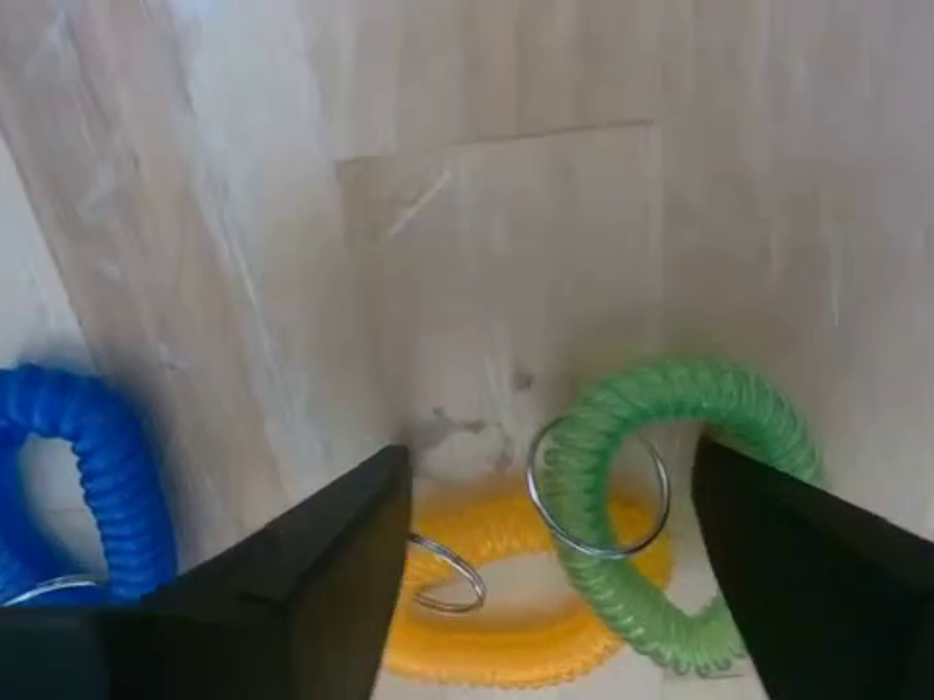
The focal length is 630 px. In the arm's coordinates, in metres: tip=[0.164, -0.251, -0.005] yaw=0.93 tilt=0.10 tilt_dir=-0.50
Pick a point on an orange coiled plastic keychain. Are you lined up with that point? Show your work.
Orange coiled plastic keychain: pixel (502, 584)
Spot straight below the gripper: (546, 466)
Gap right in the picture: about -0.007 m
Gap up in the picture: about -0.029 m
Picture right, in the arm's axes = (cos(yaw), sin(yaw)) = (cos(0.93), sin(0.93)) = (0.598, 0.802)
Picture up, in the arm's axes = (-sin(yaw), cos(yaw)) = (-0.802, 0.598)
Move = gap right * picture right + gap up * picture up = -0.007 * (0.598, 0.802) + (-0.029) * (-0.802, 0.598) = (0.019, -0.023) m
Goal = tip + move = (0.164, -0.251) + (0.019, -0.023) = (0.183, -0.274) m
Distance to move = sqrt(0.019^2 + (-0.023)^2) = 0.030 m
Lined up (within 0.02 m)? 0.030 >= 0.02, so no
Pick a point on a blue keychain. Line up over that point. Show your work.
Blue keychain: pixel (45, 477)
Spot straight below the gripper: (546, 466)
Gap right in the picture: about -0.090 m
Gap up in the picture: about -0.003 m
Picture right, in the arm's axes = (cos(yaw), sin(yaw)) = (cos(0.93), sin(0.93)) = (0.598, 0.802)
Picture up, in the arm's axes = (-sin(yaw), cos(yaw)) = (-0.802, 0.598)
Move = gap right * picture right + gap up * picture up = -0.090 * (0.598, 0.802) + (-0.003) * (-0.802, 0.598) = (-0.051, -0.074) m
Goal = tip + move = (0.164, -0.251) + (-0.051, -0.074) = (0.113, -0.325) m
Distance to move = sqrt((-0.051)^2 + (-0.074)^2) = 0.090 m
Already lined up (within 0.02 m)? 0.090 >= 0.02, so no
